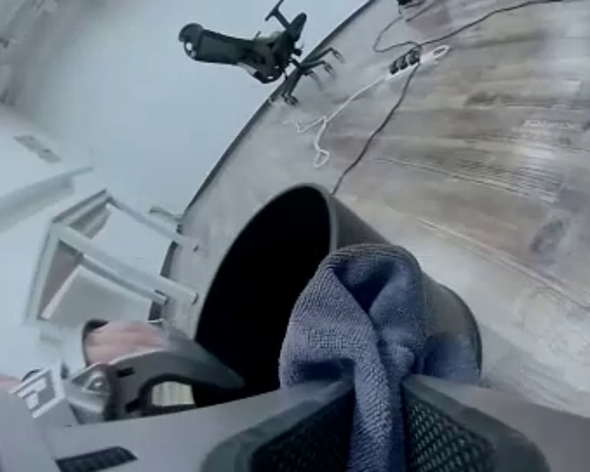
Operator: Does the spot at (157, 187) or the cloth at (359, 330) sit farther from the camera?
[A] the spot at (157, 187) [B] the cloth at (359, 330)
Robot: [A] the spot at (157, 187)
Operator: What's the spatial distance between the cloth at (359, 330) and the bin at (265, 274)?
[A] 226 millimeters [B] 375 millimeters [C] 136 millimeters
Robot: [A] 226 millimeters
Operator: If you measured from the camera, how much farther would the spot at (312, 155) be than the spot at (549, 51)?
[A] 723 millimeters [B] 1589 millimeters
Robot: [A] 723 millimeters
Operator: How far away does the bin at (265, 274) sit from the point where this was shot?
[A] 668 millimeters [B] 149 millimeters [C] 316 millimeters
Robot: [C] 316 millimeters
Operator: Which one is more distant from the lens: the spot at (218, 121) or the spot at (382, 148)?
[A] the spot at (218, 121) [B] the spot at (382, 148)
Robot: [A] the spot at (218, 121)
